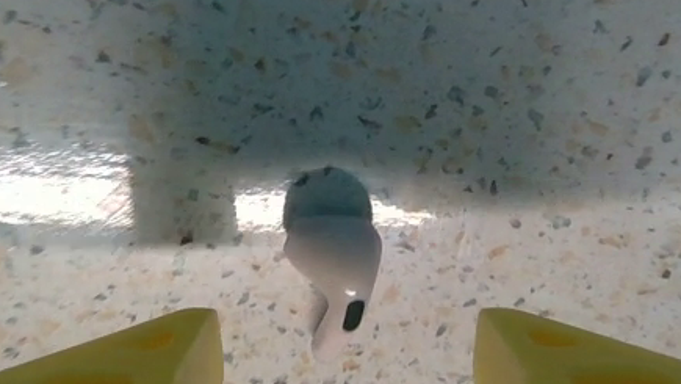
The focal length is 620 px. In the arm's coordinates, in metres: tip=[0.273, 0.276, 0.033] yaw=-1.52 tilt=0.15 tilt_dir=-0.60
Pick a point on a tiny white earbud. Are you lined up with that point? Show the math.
Tiny white earbud: pixel (332, 254)
Spot straight below the gripper: (341, 291)
Error right in the image ≈ -0.002 m
Error up in the image ≈ 0.006 m
Image right, in the arm's axes = (cos(yaw), sin(yaw)) = (cos(-1.52), sin(-1.52)) = (0.051, -0.999)
Image up, in the arm's axes = (-sin(yaw), cos(yaw)) = (0.999, 0.051)
Move = error right × image right + error up × image up = -0.002 × (0.051, -0.999) + 0.006 × (0.999, 0.051) = (0.006, 0.002) m
New position = tip + move = (0.273, 0.276) + (0.006, 0.002) = (0.279, 0.278) m
Length of the move = √(0.006² + 0.002²) = 0.006 m
Lined up (within 0.02 m)? 0.006 < 0.02, so yes
